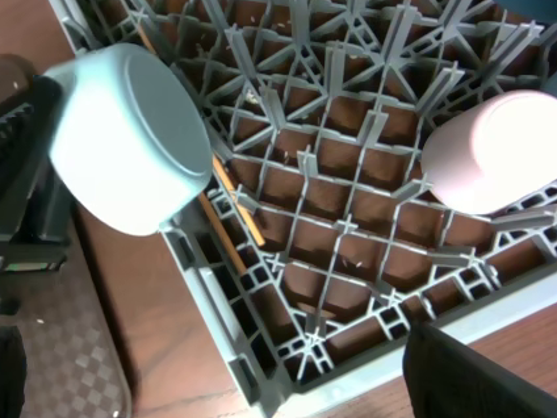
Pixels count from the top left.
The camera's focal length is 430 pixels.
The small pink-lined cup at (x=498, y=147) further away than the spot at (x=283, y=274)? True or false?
False.
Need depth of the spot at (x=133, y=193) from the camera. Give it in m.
The depth at the spot at (x=133, y=193) is 0.225 metres.
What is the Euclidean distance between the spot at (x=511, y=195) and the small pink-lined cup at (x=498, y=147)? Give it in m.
The direct distance between the spot at (x=511, y=195) and the small pink-lined cup at (x=498, y=147) works out to 0.034 metres.
